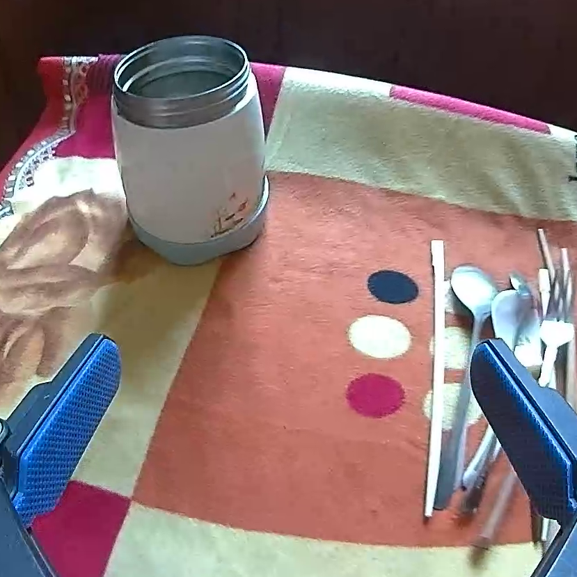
In reality, the white steel-rimmed canister @ <186, 106> is ninety-two millimetres wide.
Measured from the camera, the farther of the pale chopstick @ <437, 244> and the patterned blanket @ <236, 520> is the pale chopstick.
